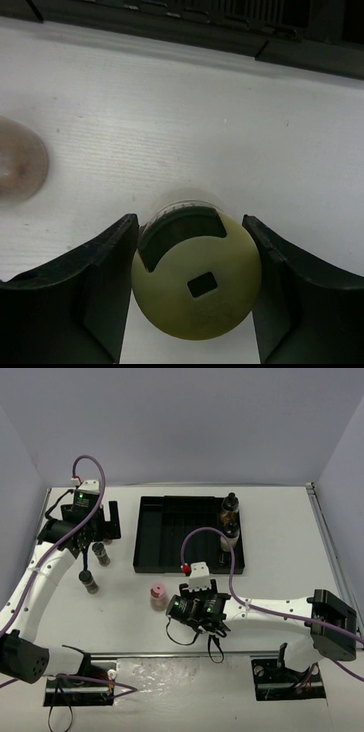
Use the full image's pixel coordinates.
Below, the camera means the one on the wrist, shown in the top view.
Estimate how far from the lens the yellow-capped bottle near column 196, row 282 is. [centimeters] Leave out the unit. 10.0
Is the white table near column 345, row 166 less than 10 cm out from the lens? Answer yes or no. No.
Could you estimate how far pixel column 358, row 40 is from the camera? [centimeters] Leave out the unit. 25.2
How long would a straight line from pixel column 66, row 151 to the white table near column 345, row 166 be? [centimeters] Leave out the unit. 22.8
I want to know how far pixel column 311, row 230 is from the camera. [centimeters] Leave out the unit. 24.3
